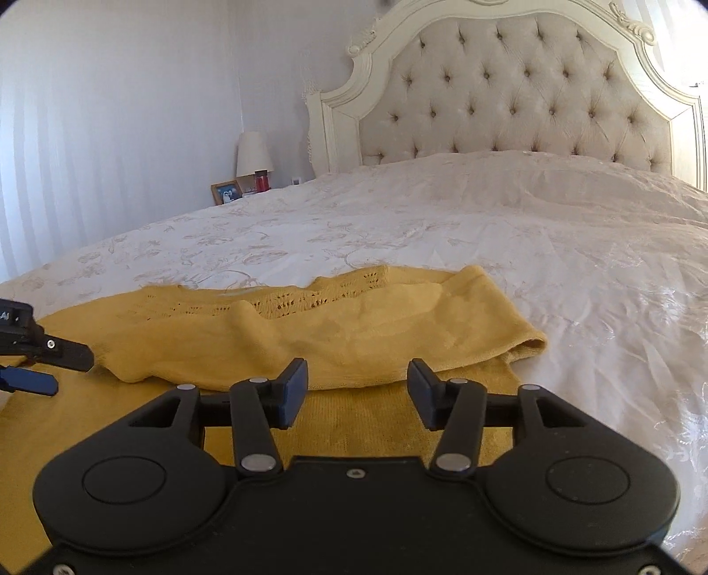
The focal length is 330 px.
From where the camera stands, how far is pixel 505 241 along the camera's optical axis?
0.441 metres

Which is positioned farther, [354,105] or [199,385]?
[354,105]

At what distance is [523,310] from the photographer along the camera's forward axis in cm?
26.4

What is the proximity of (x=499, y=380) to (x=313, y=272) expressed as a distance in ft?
0.843

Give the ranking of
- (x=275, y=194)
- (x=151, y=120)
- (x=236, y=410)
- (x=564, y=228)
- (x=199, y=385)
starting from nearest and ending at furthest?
(x=236, y=410), (x=199, y=385), (x=564, y=228), (x=275, y=194), (x=151, y=120)

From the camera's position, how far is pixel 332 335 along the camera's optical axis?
23.6 centimetres

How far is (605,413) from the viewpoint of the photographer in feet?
0.442

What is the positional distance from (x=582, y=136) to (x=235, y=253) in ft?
3.950

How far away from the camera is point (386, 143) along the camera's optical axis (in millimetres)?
1318

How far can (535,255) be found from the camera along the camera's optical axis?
0.382 meters

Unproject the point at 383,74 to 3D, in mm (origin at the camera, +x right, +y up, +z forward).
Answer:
(114, 935, 1200)

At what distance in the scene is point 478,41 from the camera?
0.946m

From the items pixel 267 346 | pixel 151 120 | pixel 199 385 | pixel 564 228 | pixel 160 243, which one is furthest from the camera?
pixel 151 120

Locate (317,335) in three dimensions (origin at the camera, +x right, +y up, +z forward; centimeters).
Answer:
(-2.9, -3.3, 23.9)

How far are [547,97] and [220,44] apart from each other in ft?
6.011

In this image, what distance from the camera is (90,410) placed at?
16.3 cm

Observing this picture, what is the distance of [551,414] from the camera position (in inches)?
2.92

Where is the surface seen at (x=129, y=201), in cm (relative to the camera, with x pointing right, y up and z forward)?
(-108.8, 42.5, 126.2)

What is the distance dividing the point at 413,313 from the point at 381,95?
4.304 ft

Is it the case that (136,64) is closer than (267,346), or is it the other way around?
(267,346)

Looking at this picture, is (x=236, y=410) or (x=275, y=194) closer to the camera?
(x=236, y=410)

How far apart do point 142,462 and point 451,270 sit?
0.357m

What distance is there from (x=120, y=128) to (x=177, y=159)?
1.246 feet
